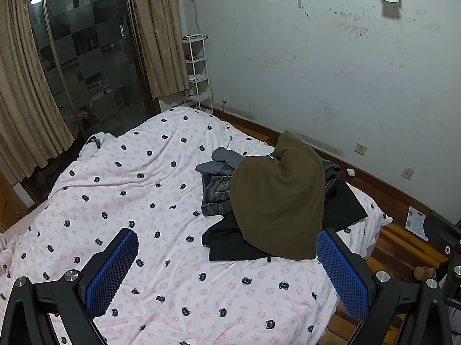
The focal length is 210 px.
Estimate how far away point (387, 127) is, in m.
1.140
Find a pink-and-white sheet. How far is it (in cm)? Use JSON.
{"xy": [181, 310], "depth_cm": 54.3}
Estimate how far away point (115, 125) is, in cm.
210.2
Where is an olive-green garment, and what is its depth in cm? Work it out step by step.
Position in the image: (278, 193)
Edges: (230, 191), (324, 198)
Span in pixels = sqrt((324 - 230)^2 + (198 - 191)^2) = 94 px
Real span: about 33.2 cm
Distance from the camera = focal length * real span / span in pixels = 210 * 33.2 / 94 = 74.2 cm
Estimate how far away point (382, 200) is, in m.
1.321
